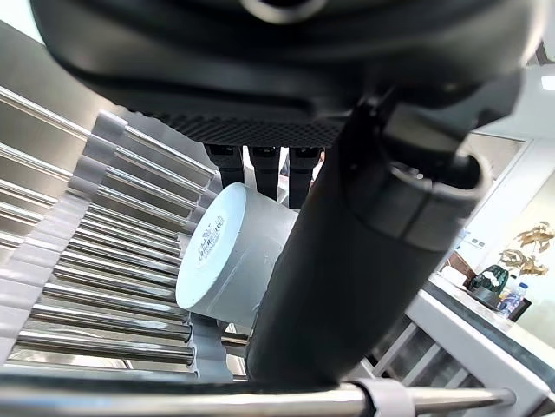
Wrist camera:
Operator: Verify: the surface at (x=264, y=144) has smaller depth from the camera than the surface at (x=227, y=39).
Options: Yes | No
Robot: No
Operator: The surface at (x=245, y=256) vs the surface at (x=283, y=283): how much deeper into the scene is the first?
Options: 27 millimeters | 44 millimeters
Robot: 44 millimeters
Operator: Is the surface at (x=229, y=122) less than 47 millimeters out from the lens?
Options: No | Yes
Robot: No
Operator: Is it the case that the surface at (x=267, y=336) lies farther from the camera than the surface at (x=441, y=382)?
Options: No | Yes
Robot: No
